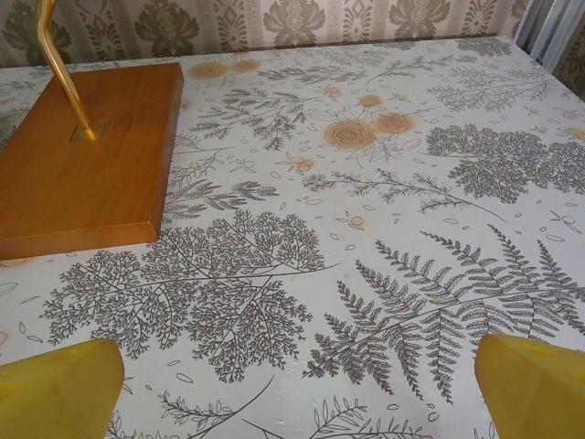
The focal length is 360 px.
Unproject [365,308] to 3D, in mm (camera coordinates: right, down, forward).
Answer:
(37, 47, 187)

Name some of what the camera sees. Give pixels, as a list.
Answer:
- gold wire stem [73, 94]

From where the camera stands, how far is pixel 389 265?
20.5cm

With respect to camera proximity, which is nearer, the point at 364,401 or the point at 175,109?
the point at 364,401

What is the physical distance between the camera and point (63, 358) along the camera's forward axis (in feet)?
0.260

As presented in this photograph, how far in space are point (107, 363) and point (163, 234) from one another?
0.144 meters

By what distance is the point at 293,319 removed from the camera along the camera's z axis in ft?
0.604

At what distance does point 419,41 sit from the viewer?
1.330 ft

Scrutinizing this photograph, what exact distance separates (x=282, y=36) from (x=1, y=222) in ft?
1.091

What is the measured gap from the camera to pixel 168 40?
0.402 metres

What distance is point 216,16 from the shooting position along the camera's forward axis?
0.388 meters

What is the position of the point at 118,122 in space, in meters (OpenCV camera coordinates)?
(-0.140, -0.077, 0.280)

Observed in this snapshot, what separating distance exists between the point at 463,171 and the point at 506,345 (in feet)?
0.653

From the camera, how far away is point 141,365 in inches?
6.71

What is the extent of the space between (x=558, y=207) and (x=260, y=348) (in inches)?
8.24

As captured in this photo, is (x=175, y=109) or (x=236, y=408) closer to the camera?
(x=236, y=408)

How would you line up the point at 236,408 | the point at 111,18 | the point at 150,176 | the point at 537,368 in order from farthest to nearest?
the point at 111,18
the point at 150,176
the point at 236,408
the point at 537,368

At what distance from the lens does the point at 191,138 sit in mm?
293
